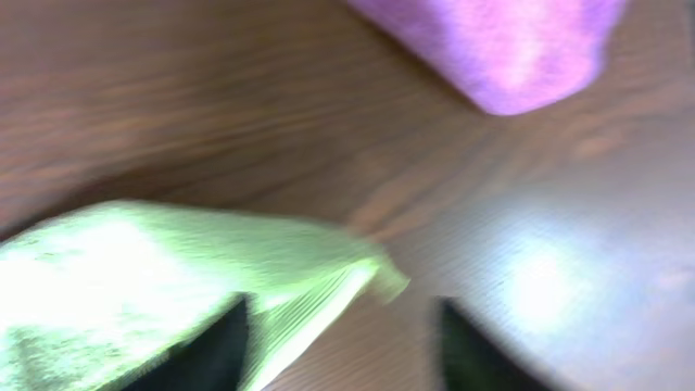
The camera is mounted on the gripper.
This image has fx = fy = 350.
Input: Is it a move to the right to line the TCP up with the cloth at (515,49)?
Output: Yes.
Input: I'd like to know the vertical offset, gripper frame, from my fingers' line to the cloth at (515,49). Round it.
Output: Up: 6 cm.
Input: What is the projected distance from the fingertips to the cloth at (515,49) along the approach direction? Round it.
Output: ~20 cm.
